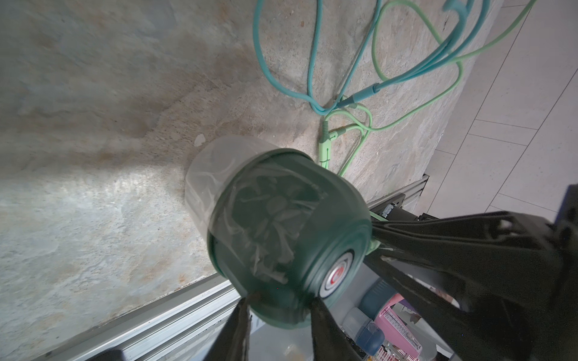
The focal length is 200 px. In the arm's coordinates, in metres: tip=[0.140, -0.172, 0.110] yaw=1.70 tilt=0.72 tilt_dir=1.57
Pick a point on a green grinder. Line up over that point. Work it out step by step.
Green grinder: at (278, 257)
Where the gripper would land: (280, 303)
Error right in the picture: about 0.000 m
Error up in the picture: about 0.028 m
Picture right, in the arm's axes = (cos(yaw), sin(yaw)) = (cos(1.70), sin(1.70)) = (-0.129, 0.992)
Picture up, in the arm's axes = (-sin(yaw), cos(yaw)) = (-0.992, -0.129)
Move = error right * picture right + error up * picture up = 0.000 * (-0.129, 0.992) + 0.028 * (-0.992, -0.129) = (-0.028, -0.004) m
Target = tip + move = (0.140, -0.172) + (-0.028, -0.004) = (0.112, -0.176) m
Distance to move = sqrt((-0.028)^2 + (-0.004)^2) = 0.028 m
Lined up before the move (within 0.02 m)? 0.028 >= 0.02, so no
